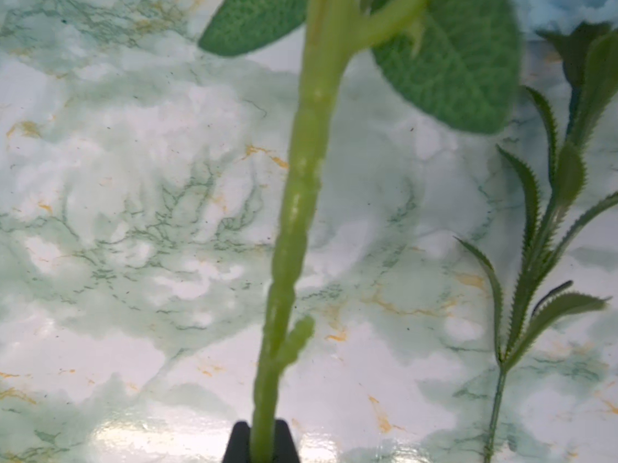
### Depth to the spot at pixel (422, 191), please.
I'd estimate 7.0 inches.

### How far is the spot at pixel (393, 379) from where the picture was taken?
That's 7.1 inches.

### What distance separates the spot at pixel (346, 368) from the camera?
7.1 inches from the camera.

